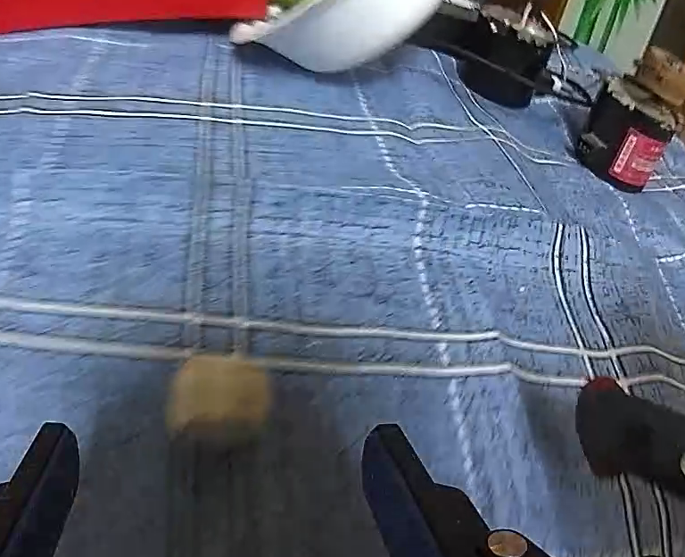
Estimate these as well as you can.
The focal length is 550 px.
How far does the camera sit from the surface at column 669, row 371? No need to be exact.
Roughly 0.22 m from the viewpoint.
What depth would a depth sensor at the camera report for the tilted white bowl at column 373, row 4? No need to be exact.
0.25 m or so.
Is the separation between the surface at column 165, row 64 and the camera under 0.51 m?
Yep
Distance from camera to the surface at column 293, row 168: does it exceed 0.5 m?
Nope
